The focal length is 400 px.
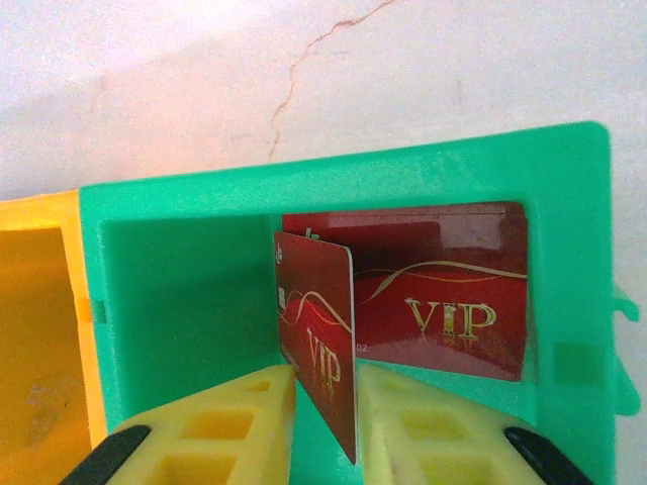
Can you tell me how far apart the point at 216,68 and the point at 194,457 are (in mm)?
167

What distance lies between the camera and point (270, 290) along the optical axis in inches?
6.19

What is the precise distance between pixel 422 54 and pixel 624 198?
0.079 metres

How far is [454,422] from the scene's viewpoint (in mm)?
69

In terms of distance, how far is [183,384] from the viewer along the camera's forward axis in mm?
121

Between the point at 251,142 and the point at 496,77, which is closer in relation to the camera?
the point at 496,77

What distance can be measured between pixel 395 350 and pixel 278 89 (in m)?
0.114

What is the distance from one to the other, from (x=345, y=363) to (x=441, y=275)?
0.047m

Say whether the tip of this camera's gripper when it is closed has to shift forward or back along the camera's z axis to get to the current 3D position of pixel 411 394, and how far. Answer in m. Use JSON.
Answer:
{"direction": "back", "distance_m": 0.019}

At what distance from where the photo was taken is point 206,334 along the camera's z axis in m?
0.129

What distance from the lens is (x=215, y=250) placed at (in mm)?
132

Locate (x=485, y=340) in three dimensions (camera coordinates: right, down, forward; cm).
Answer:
(5.3, 3.1, 12.7)

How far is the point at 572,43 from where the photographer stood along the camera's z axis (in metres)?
0.117

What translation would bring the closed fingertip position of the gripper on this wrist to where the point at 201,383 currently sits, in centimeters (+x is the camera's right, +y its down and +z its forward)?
(-4.0, 1.2, 3.3)

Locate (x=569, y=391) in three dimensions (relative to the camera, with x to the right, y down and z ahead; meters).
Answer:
(0.038, 0.023, 0.060)

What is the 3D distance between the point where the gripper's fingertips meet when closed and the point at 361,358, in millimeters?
59

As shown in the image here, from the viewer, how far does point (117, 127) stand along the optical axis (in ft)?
0.706

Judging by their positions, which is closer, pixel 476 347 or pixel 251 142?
pixel 476 347

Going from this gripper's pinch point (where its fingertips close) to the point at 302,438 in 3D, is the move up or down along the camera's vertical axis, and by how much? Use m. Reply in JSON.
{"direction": "down", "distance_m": 0.051}

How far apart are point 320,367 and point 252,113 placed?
112mm

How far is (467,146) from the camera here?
0.062m

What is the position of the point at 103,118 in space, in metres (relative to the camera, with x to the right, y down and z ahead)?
(-0.122, -0.069, 0.220)

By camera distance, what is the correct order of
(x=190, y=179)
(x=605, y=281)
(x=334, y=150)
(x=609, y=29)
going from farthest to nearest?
(x=334, y=150)
(x=609, y=29)
(x=190, y=179)
(x=605, y=281)

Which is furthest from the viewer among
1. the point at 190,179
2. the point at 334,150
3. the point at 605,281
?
the point at 334,150

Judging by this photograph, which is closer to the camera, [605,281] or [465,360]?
[605,281]

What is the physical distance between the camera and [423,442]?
0.060 m

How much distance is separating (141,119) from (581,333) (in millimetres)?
213
